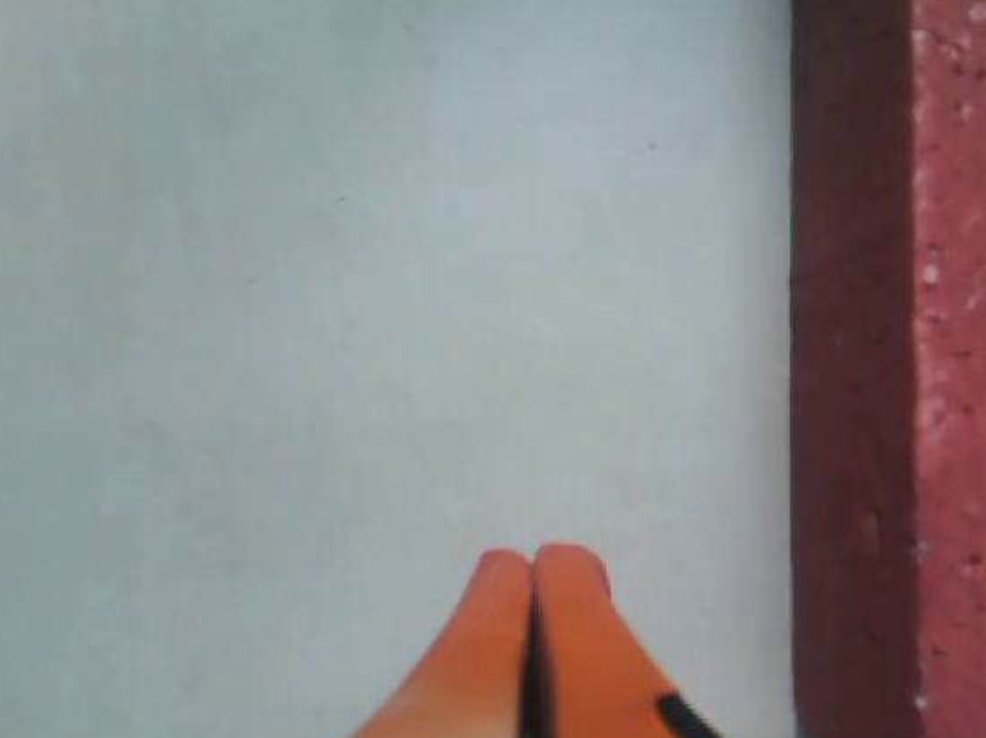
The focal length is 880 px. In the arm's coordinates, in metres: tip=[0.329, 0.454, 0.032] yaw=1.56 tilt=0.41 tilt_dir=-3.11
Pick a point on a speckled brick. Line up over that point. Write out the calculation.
Speckled brick: pixel (954, 109)
Spot straight below the gripper: (538, 569)
Offset right in the image ≈ 0.053 m
Offset up in the image ≈ 0.069 m
Image right, in the arm's axes = (cos(yaw), sin(yaw)) = (cos(1.56), sin(1.56)) = (0.011, 1.000)
Image up, in the arm's axes = (-sin(yaw), cos(yaw)) = (-1.000, 0.011)
Move = offset right × image right + offset up × image up = 0.053 × (0.011, 1.000) + 0.069 × (-1.000, 0.011) = (-0.068, 0.054) m
New position = tip + move = (0.329, 0.454) + (-0.068, 0.054) = (0.261, 0.508) m
Distance to move = √((-0.068)² + 0.054²) = 0.087 m
Lined up before the move (within 0.02 m)? 0.087 ≥ 0.02, so no
